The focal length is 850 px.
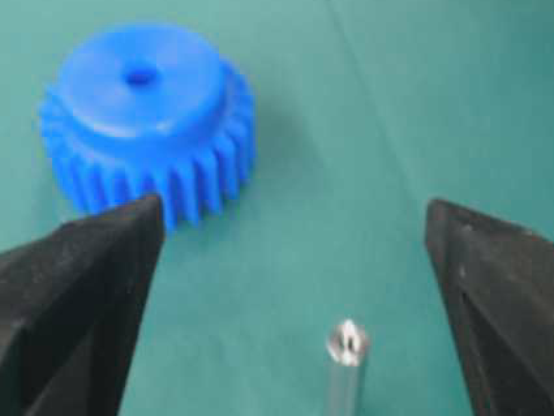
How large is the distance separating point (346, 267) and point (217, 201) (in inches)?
2.12

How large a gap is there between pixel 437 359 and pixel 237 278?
75 mm

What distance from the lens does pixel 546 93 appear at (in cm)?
36.1

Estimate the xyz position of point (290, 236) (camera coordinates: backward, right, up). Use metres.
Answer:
(-0.313, 0.005, -0.011)

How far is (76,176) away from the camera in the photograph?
30.5 centimetres

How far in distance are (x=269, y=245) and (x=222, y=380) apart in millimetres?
56

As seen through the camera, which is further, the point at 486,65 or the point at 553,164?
the point at 486,65

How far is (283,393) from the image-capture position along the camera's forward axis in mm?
273

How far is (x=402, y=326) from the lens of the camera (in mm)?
288

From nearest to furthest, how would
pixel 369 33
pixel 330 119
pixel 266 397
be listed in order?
pixel 266 397 → pixel 330 119 → pixel 369 33

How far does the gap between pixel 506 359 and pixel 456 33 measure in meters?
0.284

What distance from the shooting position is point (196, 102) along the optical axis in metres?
0.299

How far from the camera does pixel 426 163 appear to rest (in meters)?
0.336

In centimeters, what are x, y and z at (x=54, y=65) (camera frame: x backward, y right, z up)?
(-37.5, -9.8, 6.3)

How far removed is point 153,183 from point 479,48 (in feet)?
0.552

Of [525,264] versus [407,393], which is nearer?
[525,264]

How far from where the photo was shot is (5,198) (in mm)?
327

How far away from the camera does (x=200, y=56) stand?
31.4 centimetres

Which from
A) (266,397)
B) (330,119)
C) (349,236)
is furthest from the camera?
(330,119)

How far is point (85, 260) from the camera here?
0.112 m

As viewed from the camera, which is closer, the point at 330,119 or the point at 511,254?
the point at 511,254

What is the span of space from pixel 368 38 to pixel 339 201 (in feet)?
0.324

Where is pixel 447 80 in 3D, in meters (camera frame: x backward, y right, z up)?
(-0.366, 0.074, 0.056)
